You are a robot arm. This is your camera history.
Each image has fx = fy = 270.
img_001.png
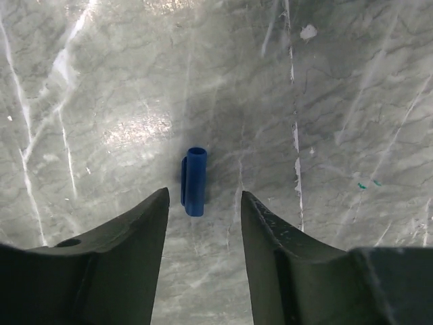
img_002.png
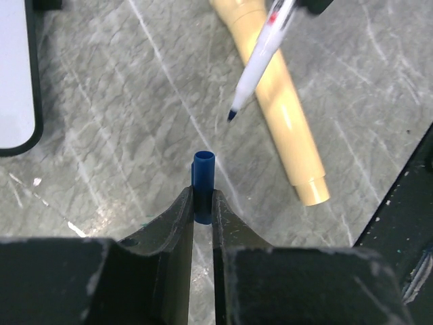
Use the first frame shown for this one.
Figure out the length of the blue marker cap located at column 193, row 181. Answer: 4.2 centimetres
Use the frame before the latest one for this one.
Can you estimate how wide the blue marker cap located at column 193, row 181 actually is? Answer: 1.5 centimetres
